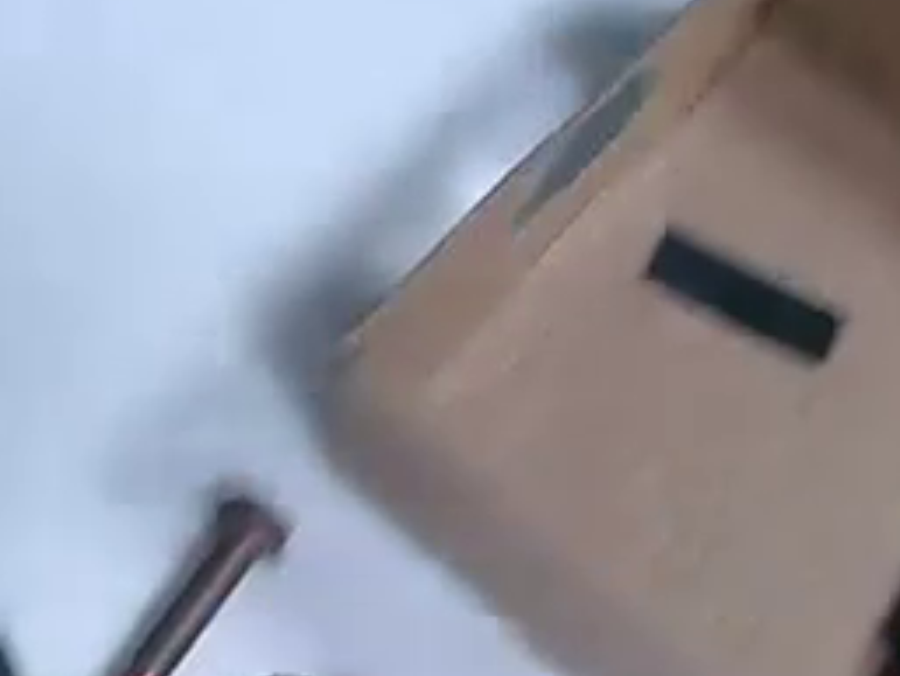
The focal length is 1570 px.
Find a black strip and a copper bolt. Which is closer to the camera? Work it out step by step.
Black strip: at (754, 302), depth ≈ 39.6 cm
Copper bolt: at (250, 530), depth ≈ 34.6 cm
Compare the depths: 34.6 < 39.6
Answer: copper bolt
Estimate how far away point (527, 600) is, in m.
0.348
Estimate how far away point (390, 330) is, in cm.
32.5
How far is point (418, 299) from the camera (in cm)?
33.3
